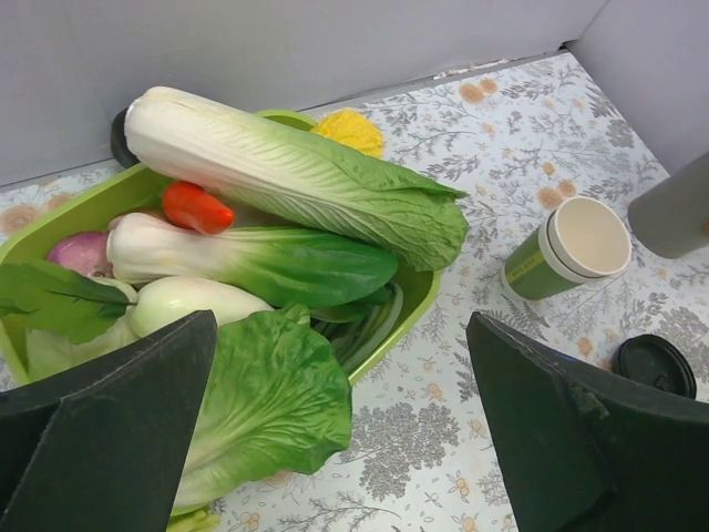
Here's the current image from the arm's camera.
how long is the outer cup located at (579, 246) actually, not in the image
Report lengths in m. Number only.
0.127
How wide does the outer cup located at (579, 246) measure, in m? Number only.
0.075
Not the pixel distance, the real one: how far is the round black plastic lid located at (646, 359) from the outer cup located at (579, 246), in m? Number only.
0.189
